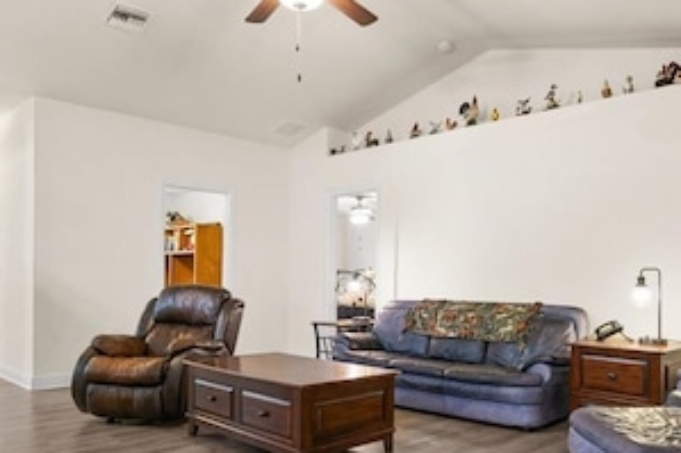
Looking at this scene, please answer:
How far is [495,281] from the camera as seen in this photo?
563cm

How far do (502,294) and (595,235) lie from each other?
3.41 ft

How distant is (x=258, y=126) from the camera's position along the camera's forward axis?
23.7ft

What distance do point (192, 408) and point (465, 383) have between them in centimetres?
192

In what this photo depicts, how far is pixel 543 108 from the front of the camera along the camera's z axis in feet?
18.4

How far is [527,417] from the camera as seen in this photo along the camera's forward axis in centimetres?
408

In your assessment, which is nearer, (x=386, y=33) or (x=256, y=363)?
(x=256, y=363)

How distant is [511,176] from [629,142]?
1105 millimetres

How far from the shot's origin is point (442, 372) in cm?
450

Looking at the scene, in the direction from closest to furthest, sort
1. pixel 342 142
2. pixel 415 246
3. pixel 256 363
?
pixel 256 363, pixel 415 246, pixel 342 142

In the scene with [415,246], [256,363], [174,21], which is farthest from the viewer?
[415,246]

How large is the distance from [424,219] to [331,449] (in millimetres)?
3349

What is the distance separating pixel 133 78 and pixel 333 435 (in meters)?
4.04

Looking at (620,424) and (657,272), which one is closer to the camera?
(620,424)

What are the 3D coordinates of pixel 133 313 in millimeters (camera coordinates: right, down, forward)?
(-2101, 920, 6526)

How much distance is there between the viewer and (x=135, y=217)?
21.7 ft

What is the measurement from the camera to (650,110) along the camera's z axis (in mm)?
4673

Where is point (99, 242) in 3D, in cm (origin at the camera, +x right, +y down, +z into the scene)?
(-235, 19, 635)

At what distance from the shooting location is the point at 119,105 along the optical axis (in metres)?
6.43

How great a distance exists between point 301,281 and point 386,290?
1339 millimetres

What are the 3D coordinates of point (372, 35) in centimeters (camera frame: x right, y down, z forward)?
(32, -168, 563)

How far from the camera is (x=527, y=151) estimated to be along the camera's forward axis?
5478 millimetres

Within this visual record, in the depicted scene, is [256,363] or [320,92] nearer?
[256,363]
